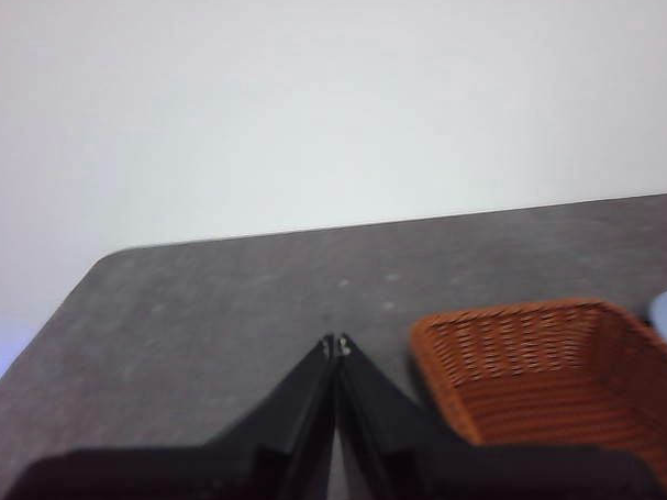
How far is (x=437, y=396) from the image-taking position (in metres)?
0.357

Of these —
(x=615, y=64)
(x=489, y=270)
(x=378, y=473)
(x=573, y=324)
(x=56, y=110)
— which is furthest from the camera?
(x=615, y=64)

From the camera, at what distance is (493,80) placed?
74.8cm

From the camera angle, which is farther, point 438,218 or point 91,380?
point 438,218

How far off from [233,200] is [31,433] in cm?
43.4

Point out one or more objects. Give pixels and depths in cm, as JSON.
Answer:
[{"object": "basket", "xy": [547, 370], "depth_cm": 44.9}]

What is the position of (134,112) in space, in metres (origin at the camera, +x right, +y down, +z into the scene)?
(-0.281, -0.195, 0.711)

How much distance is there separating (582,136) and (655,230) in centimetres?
18.3

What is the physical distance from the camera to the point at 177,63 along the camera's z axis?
0.690 metres

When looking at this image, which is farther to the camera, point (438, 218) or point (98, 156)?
point (438, 218)

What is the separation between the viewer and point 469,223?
798mm

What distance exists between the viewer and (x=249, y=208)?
0.792 m

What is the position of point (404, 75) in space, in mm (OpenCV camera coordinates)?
(104, -256, 731)

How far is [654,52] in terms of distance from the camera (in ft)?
2.471

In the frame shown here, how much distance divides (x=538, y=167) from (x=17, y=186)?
2.634 feet

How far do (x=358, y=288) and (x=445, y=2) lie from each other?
0.416 m

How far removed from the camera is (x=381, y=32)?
2.304ft

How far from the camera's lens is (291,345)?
0.532 meters
